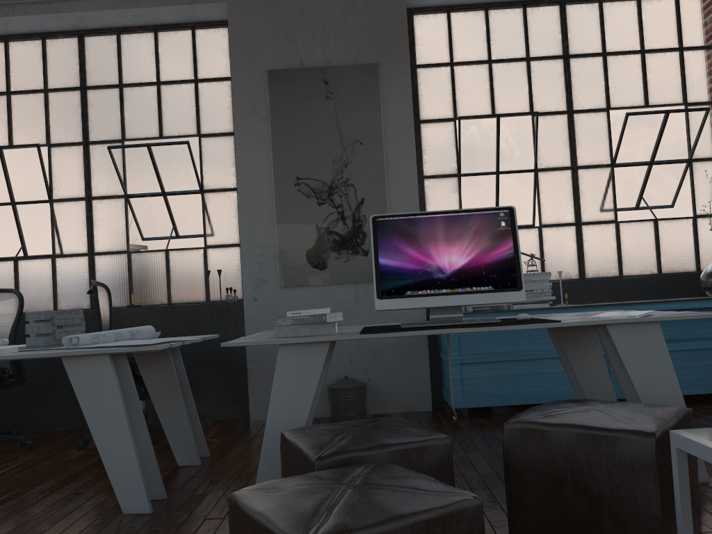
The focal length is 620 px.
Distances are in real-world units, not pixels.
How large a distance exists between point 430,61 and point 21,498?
4109mm

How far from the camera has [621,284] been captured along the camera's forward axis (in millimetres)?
4734

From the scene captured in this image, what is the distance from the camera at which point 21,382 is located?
4.22 meters

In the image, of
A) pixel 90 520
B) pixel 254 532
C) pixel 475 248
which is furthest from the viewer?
pixel 475 248

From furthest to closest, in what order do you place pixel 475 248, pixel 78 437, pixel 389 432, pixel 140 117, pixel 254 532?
pixel 140 117 → pixel 78 437 → pixel 475 248 → pixel 389 432 → pixel 254 532

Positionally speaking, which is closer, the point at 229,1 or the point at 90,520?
the point at 90,520

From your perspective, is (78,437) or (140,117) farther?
(140,117)

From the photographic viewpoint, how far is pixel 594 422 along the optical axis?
1835 millimetres

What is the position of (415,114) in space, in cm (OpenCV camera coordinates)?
(47, -136, 492)

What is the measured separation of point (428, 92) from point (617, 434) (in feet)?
12.4

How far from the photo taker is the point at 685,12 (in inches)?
195

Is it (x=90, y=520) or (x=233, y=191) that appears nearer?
(x=90, y=520)

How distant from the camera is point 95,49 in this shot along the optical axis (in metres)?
5.01

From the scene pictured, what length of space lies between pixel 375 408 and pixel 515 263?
6.59ft

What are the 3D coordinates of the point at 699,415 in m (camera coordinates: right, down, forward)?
(2.14, 0.82, 3.84)

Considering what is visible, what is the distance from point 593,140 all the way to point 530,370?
2.03 meters

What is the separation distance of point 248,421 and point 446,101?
9.64 feet

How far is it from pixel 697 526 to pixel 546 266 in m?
3.11

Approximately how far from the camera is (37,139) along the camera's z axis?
16.4ft

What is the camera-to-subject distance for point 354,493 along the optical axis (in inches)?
53.1

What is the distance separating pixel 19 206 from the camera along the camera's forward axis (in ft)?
16.4

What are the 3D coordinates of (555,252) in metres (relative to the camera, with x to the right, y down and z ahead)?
(1.58, -0.25, 4.90)

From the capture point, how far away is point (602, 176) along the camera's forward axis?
4916mm
